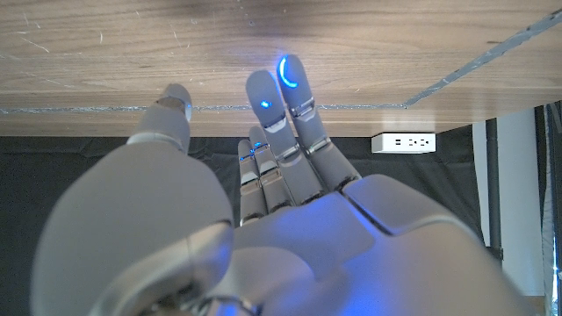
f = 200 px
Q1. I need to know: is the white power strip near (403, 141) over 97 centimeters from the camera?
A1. No

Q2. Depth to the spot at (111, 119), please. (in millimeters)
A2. 425 millimeters

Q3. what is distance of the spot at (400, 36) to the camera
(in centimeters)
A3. 16 centimeters

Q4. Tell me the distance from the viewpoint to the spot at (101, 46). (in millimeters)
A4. 184 millimeters

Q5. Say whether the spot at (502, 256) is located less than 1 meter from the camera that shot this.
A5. Yes

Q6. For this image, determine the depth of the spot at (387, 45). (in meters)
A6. 0.18 meters

